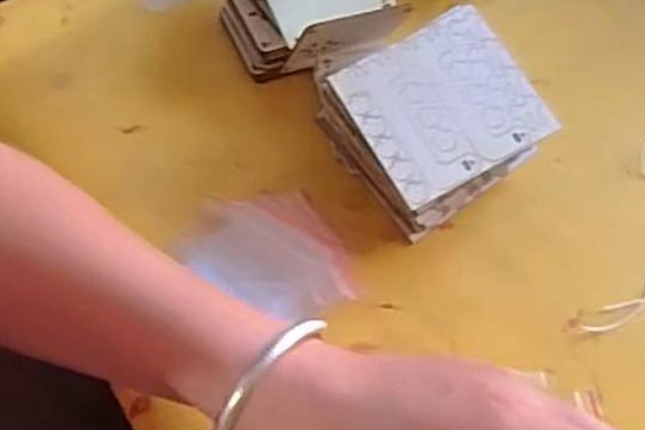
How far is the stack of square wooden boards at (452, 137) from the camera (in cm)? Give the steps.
Edges: (350, 169), (510, 54)
True size: about 11.6 cm
Apparent size = sqrt((510 - 350)^2 + (169 - 54)^2) = 197 px
Focal length: about 810 px
Distance from the camera = focal length * true size / apparent size = 810 * 11.6 / 197 = 47.7 cm
